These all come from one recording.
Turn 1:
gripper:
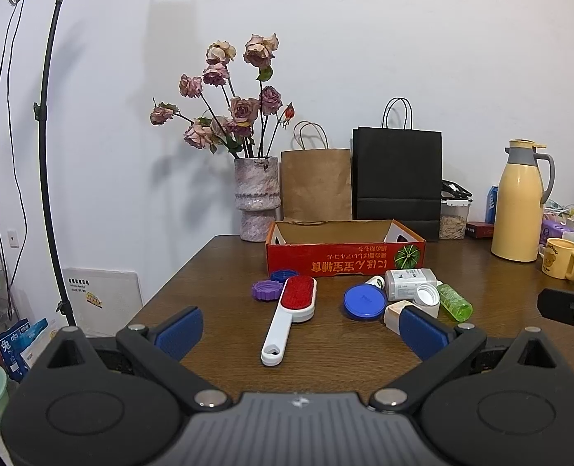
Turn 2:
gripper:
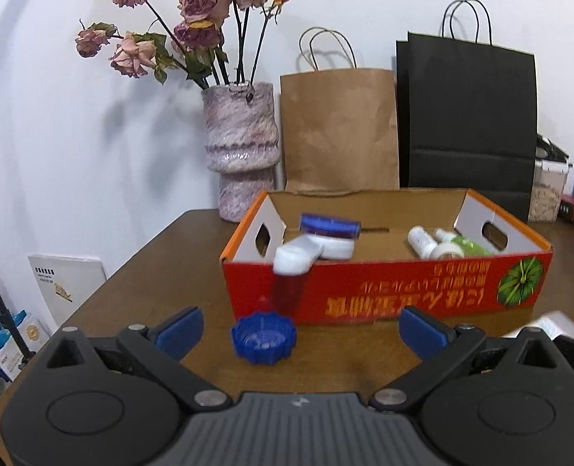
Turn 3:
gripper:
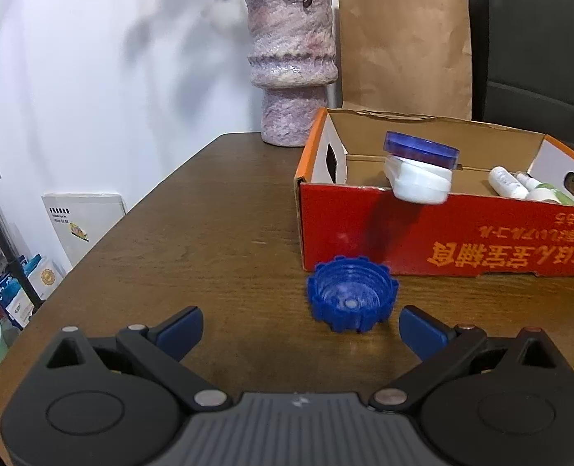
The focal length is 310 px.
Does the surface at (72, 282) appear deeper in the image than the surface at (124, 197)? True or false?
false
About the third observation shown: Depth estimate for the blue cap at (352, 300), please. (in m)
0.172 metres
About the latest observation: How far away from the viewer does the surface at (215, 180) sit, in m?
0.362 metres
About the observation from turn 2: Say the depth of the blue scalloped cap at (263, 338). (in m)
0.239 metres
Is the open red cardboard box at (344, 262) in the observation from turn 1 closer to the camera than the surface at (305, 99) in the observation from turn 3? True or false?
false
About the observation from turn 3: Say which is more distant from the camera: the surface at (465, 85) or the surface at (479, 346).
the surface at (465, 85)
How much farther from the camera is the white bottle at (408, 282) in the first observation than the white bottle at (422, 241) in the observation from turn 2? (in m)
0.109 metres
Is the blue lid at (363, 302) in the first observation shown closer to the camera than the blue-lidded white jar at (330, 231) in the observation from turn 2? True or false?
false
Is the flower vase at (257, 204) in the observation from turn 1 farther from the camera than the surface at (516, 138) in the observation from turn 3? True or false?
true
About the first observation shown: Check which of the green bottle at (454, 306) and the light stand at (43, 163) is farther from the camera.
the light stand
